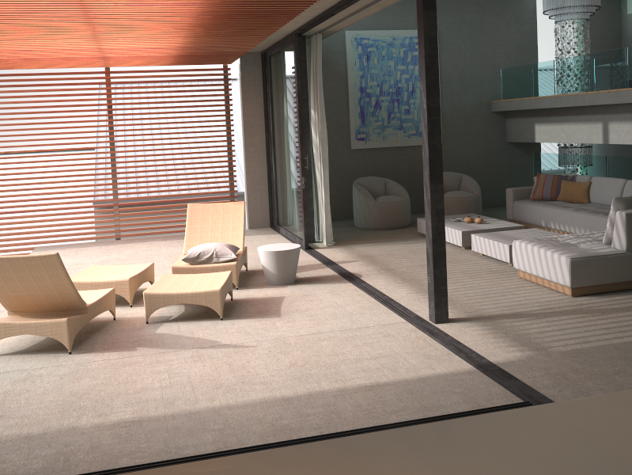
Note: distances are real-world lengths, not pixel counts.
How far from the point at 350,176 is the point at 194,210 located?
437 cm

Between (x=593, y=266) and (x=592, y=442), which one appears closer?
(x=592, y=442)

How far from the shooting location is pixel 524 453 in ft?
5.48

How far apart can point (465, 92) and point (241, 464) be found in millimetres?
11639

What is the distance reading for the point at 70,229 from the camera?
11.2 meters

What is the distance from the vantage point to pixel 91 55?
359 inches

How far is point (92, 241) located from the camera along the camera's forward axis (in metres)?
15.3

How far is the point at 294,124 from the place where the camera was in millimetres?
9619

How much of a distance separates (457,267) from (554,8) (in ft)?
22.1

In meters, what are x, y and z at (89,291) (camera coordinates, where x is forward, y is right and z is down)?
(6.48, -2.07, 0.49)

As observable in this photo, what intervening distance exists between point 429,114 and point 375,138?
663 centimetres

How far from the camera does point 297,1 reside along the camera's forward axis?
595 cm

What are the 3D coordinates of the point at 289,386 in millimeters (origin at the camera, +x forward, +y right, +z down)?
(4704, -170, 966)

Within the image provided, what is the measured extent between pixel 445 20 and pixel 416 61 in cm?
94

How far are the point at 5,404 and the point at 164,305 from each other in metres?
1.85

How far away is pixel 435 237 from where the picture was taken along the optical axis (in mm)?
5746

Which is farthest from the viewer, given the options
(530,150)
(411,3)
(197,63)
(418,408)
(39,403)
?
(530,150)

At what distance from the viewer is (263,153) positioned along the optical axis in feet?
38.5

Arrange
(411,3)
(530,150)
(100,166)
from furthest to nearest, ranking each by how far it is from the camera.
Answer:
(100,166) → (530,150) → (411,3)

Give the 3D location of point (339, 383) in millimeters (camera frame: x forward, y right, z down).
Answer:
(4715, 156, 949)

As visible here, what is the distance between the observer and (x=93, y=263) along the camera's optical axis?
9.45m

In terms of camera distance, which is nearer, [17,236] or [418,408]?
[418,408]
